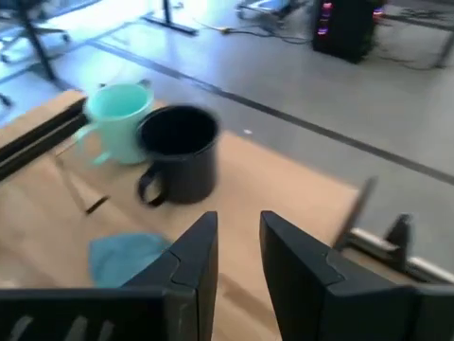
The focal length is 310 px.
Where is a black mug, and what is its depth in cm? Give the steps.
Pixel: (179, 128)
Endpoints: (177, 203), (178, 106)
Apparent size = √((178 − 177)² + (203 − 106)²) = 97 px
Physical size ≈ 12.4 cm
Distance = focal length × physical size / apparent size = 310 × 12.4 / 97 = 39.6 cm
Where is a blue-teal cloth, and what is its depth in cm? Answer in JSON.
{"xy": [124, 252], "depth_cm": 48.7}
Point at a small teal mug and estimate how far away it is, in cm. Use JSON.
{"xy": [117, 107], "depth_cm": 44.3}
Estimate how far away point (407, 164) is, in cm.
177.5
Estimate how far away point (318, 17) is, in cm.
267.0
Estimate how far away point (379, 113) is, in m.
2.13
